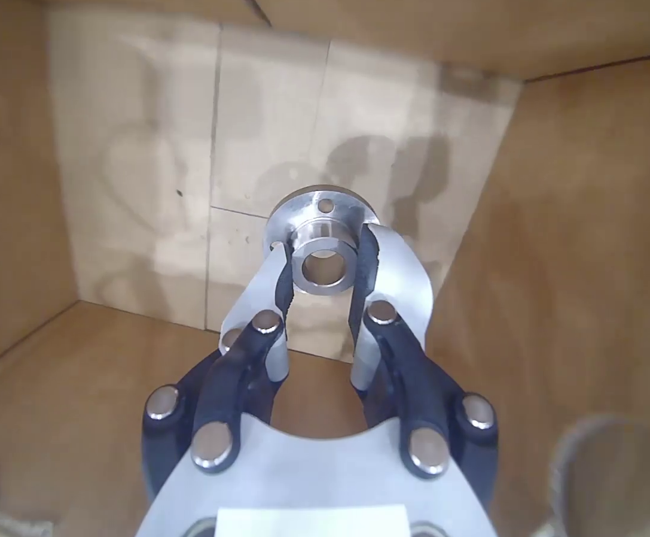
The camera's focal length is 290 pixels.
(1) Which of the metal flange @ (313, 228) and point (427, 123) is at the greater distance from the camera?
Solution: Point (427, 123).
(2) Which of point (574, 307) and point (33, 160) is at the greater distance from the camera?
Solution: Point (33, 160).
(3) Which of point (88, 100) and point (186, 18) is at the greater distance from the camera?
Solution: Point (88, 100).
(4) Which of point (290, 399) and point (470, 187) is at the greater distance from the camera?
Solution: Point (290, 399).
